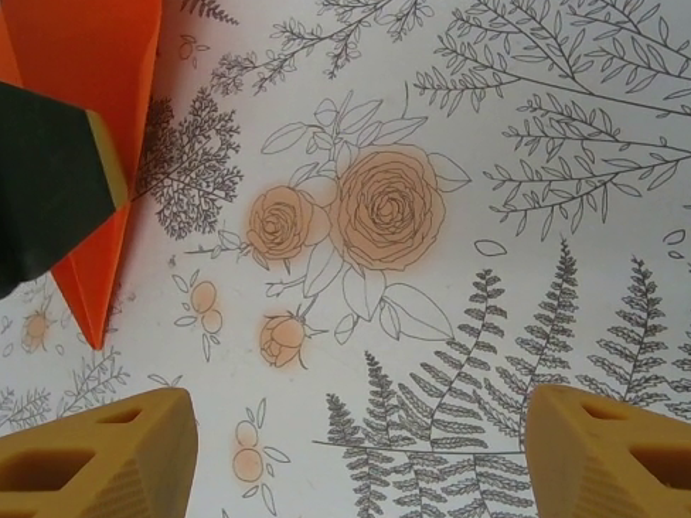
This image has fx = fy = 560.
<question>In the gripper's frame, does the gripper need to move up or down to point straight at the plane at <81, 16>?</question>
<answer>up</answer>
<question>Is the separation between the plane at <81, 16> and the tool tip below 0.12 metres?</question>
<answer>no</answer>
